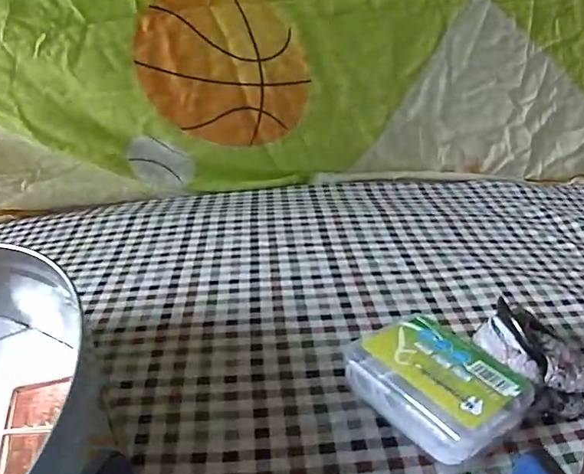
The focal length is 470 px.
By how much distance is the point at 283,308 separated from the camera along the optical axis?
28.3 centimetres

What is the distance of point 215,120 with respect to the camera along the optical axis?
1.368 feet

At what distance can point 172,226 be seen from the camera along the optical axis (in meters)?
0.40

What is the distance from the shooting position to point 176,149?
16.98 inches

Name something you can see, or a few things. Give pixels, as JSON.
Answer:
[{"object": "copper-coloured square", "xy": [32, 442]}]

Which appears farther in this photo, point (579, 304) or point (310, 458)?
point (579, 304)

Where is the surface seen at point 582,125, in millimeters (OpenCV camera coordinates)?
(335, -147, 469)

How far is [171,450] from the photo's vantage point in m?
0.18

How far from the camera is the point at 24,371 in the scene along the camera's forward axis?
0.728ft

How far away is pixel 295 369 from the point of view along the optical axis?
231mm

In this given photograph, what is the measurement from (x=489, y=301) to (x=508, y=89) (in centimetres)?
27.6

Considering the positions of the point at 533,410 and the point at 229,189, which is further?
the point at 229,189

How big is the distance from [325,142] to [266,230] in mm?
119

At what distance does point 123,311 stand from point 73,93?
0.728 ft

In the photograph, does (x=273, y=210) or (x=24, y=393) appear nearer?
(x=24, y=393)

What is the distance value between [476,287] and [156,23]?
0.33 meters

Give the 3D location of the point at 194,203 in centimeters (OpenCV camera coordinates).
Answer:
(-9.5, -3.4, 45.1)

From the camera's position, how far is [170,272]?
1.079 ft
